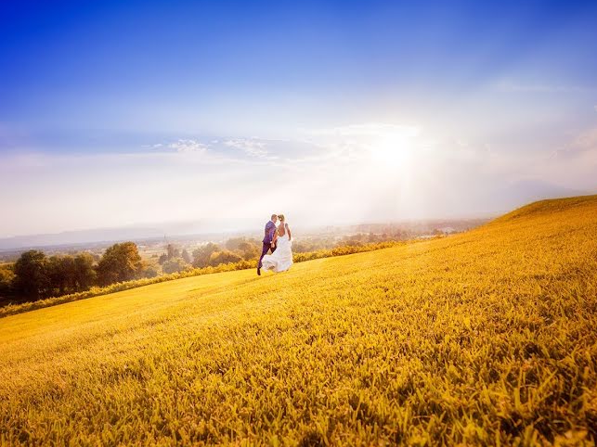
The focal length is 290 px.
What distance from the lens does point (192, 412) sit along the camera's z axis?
2088mm

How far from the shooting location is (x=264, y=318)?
432 centimetres

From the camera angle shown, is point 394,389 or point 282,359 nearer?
point 394,389

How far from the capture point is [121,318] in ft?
26.8

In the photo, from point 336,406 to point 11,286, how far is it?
74.3 m

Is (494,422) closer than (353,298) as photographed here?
Yes

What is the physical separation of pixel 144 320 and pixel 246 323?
12.8 feet

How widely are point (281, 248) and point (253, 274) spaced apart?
394cm

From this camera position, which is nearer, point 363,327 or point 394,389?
point 394,389

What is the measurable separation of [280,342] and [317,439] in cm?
159

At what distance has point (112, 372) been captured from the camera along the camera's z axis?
3.07 meters

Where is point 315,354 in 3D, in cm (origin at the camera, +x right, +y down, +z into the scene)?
(14, 131, 284)

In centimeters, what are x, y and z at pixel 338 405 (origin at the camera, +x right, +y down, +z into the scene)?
(25, 127, 198)

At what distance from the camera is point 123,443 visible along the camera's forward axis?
1762mm

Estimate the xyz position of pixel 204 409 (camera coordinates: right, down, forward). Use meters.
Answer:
(-0.73, 1.44, 2.10)

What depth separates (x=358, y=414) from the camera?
6.25 feet

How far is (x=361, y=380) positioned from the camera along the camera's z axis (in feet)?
7.49

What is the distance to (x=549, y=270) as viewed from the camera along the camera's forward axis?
4598 mm

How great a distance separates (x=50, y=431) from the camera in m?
1.96

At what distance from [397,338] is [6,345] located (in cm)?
1116

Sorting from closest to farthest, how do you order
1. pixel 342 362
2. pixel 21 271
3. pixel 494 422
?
pixel 494 422 → pixel 342 362 → pixel 21 271

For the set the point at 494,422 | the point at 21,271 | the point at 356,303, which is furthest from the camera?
the point at 21,271

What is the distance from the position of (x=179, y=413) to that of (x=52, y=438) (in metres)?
0.94
